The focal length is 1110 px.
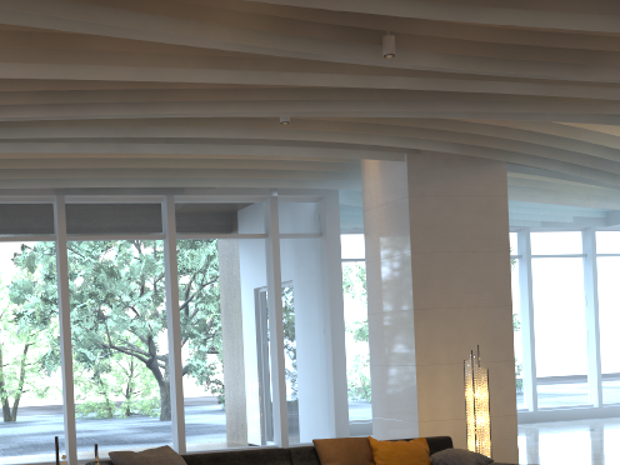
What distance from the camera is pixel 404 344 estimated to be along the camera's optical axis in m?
12.5

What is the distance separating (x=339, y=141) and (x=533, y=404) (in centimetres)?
1039

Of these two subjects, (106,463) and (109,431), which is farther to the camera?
(109,431)

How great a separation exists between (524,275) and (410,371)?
27.5ft

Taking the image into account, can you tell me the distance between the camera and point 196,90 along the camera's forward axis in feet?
30.8

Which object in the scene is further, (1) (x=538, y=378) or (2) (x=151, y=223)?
(1) (x=538, y=378)

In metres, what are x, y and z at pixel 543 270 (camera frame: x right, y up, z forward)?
(4.25, -0.72, 20.60)

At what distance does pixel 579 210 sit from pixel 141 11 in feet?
48.5

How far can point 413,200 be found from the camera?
12491mm

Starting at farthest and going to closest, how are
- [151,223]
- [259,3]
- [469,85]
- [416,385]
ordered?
[151,223], [416,385], [469,85], [259,3]

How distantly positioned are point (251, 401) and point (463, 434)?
3.14 m

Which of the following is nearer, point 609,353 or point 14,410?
point 14,410

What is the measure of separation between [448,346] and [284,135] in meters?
3.27

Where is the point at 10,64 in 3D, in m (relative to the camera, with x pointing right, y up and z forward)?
(-2.13, 1.19, 7.98)

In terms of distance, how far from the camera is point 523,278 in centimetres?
2033

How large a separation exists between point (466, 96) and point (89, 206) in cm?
573

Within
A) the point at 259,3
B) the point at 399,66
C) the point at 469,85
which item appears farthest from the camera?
the point at 469,85

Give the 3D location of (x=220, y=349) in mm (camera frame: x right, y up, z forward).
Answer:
(-1155, -1508, 14249)

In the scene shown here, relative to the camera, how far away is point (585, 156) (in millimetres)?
14065

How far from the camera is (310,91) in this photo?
9593mm

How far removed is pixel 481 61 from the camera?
8620mm

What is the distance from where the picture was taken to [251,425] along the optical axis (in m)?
14.3

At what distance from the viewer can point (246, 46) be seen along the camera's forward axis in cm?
769
